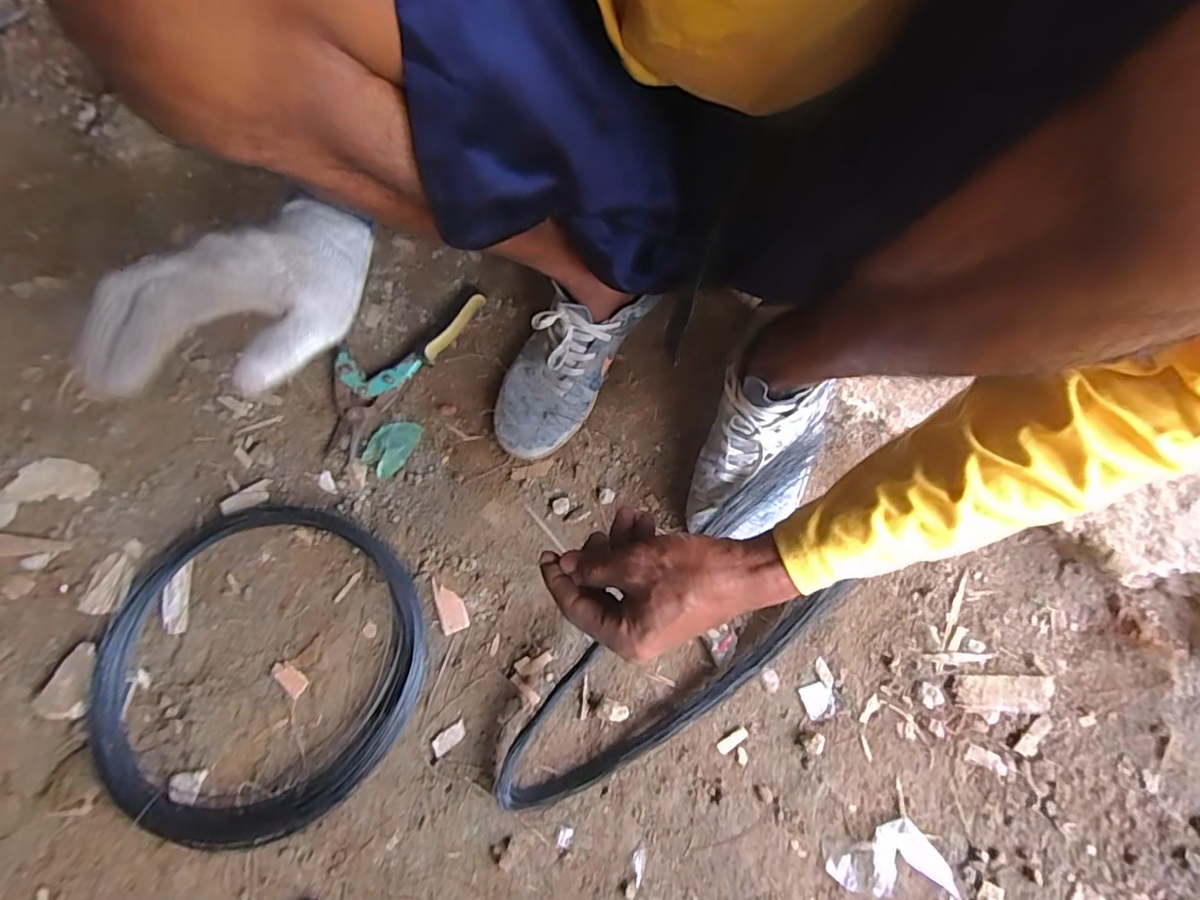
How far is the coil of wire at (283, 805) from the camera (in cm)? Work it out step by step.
Opposite edges: (256, 505), (256, 846)
Physical size ≈ 32.8 cm
Size in the image = 846 - 505 = 341 px
Focal length ≈ 560 px
Distance from the camera = focal length × physical size / size in the image = 560 × 32.8 / 341 = 53.9 cm
